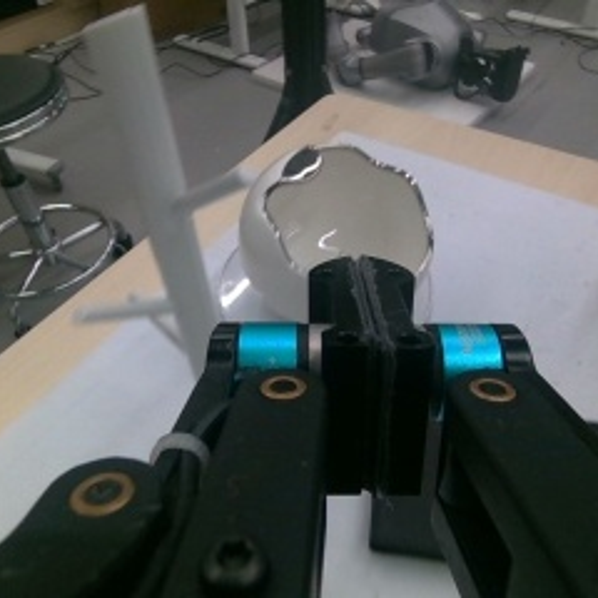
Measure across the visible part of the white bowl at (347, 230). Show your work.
True size ≈ 14.1 cm
Opposite edges: (235, 260), (416, 189)
Size in the image = √((416 - 235)² + (260 - 189)²) = 194 px
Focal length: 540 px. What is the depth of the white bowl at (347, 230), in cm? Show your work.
Distance = focal length × true size / size in the image = 540 × 14.1 / 194 = 39.2 cm
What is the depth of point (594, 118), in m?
1.833
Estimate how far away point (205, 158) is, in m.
1.717
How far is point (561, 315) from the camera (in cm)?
41.5
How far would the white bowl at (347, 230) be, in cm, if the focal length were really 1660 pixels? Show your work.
Distance = focal length × true size / size in the image = 1660 × 14.1 / 194 = 120.6 cm
